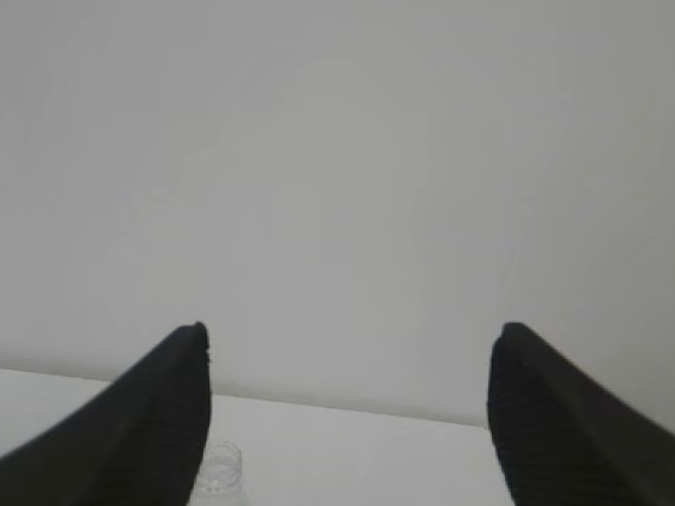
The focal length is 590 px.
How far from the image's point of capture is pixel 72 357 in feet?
2.27

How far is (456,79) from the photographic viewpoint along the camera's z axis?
0.51 meters

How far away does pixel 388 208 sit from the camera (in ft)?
1.90

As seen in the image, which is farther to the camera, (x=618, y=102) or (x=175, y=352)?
(x=618, y=102)

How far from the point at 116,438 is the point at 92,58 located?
0.52 metres

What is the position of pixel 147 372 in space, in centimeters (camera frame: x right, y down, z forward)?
(-3.0, 1.9, 9.7)

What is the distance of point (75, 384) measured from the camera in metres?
0.67

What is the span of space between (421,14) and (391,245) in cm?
22.4

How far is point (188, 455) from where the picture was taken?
10.3 cm

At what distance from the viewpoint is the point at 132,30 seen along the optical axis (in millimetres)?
504

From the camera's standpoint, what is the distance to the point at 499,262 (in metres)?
0.60

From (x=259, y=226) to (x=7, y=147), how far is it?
9.86 inches

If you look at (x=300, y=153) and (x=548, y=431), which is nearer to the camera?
(x=548, y=431)

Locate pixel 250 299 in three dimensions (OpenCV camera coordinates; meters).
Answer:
(-0.093, 0.050, 0.640)

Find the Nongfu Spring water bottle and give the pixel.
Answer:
(220, 488)

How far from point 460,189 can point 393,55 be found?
0.473 feet

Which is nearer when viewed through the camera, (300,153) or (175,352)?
(175,352)

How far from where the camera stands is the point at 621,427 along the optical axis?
8.0cm
